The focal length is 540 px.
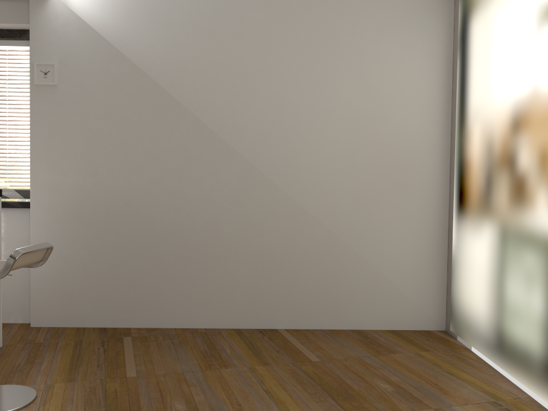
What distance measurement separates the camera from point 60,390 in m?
3.05

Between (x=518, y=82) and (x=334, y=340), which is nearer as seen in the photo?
(x=518, y=82)

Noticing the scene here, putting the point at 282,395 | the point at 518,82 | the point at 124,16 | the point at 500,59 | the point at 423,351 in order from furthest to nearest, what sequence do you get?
the point at 124,16, the point at 423,351, the point at 500,59, the point at 518,82, the point at 282,395

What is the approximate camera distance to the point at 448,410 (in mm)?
2890

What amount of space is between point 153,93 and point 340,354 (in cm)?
248

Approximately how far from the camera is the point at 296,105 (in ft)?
14.3

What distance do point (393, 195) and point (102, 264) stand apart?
2.45m

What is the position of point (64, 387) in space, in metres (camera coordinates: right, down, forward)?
(-1.22, 1.06, 3.10)

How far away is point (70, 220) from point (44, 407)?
1.83 metres

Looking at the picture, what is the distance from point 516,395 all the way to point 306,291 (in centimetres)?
176

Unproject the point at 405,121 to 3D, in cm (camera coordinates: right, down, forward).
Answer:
(107, -68, 439)

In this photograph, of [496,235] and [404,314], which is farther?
[404,314]

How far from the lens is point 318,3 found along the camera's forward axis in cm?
432

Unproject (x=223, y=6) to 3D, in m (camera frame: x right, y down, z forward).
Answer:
(-0.41, -1.60, 4.29)

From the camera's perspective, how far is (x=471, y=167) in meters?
3.93

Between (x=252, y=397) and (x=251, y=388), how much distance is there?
0.44 ft

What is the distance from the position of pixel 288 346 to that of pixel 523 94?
2308mm

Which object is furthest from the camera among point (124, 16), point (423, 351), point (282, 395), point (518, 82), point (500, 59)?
point (124, 16)

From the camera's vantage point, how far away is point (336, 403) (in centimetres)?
295

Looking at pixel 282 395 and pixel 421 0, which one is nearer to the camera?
pixel 282 395

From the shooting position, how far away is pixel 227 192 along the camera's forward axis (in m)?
4.36

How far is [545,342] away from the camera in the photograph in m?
2.92

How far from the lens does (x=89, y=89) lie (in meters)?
4.28
